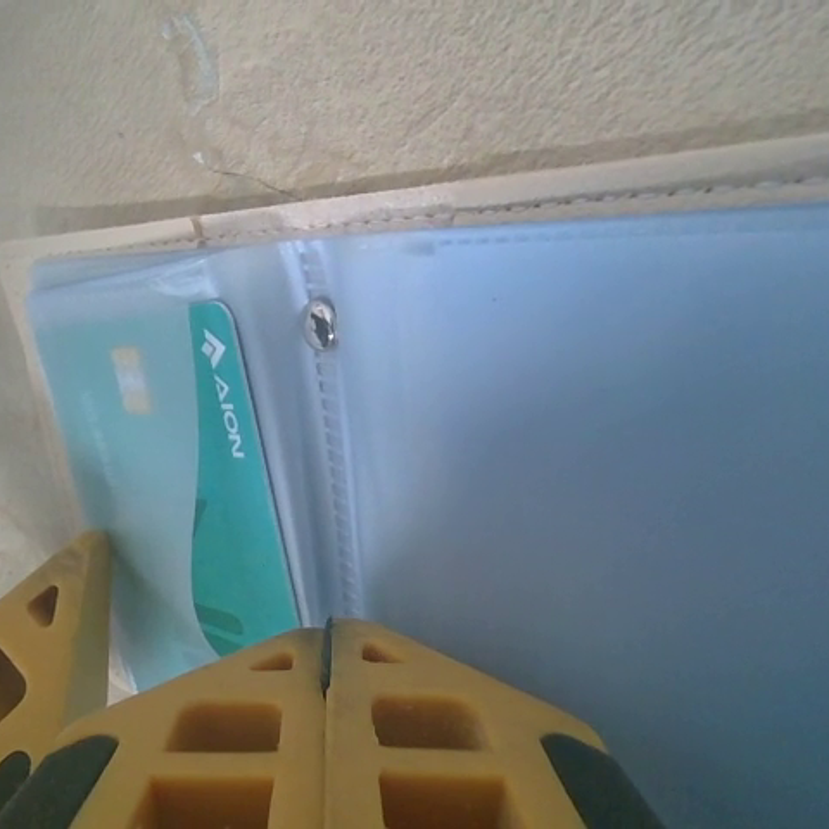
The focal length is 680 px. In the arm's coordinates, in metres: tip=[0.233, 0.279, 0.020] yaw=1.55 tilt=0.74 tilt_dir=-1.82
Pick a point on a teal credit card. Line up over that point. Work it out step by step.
Teal credit card: pixel (240, 501)
Where the gripper would land: (375, 623)
Gap right in the picture ≈ -0.022 m
Gap up in the picture ≈ 0.016 m
Picture right, in the arm's axes = (cos(yaw), sin(yaw)) = (cos(1.55), sin(1.55)) = (0.021, 1.000)
Picture up, in the arm's axes = (-sin(yaw), cos(yaw)) = (-1.000, 0.021)
Move = gap right * picture right + gap up * picture up = -0.022 * (0.021, 1.000) + 0.016 * (-1.000, 0.021) = (-0.016, -0.022) m
Goal = tip + move = (0.233, 0.279) + (-0.016, -0.022) = (0.217, 0.257) m
Distance to move = sqrt((-0.016)^2 + (-0.022)^2) = 0.027 m
Already lined up (within 0.02 m)? 0.027 >= 0.02, so no
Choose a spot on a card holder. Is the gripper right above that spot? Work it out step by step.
Card holder: pixel (555, 192)
Where the gripper would land: (375, 623)
Gap right in the picture ≈ 0.022 m
Gap up in the picture ≈ 0.061 m
Picture right, in the arm's axes = (cos(yaw), sin(yaw)) = (cos(1.55), sin(1.55)) = (0.021, 1.000)
Picture up, in the arm's axes = (-sin(yaw), cos(yaw)) = (-1.000, 0.021)
Move = gap right * picture right + gap up * picture up = 0.022 * (0.021, 1.000) + 0.061 * (-1.000, 0.021) = (-0.061, 0.023) m
Goal = tip + move = (0.233, 0.279) + (-0.061, 0.023) = (0.172, 0.302) m
Distance to move = sqrt((-0.061)^2 + 0.023^2) = 0.065 m
Lined up (within 0.02 m)? 0.065 >= 0.02, so no
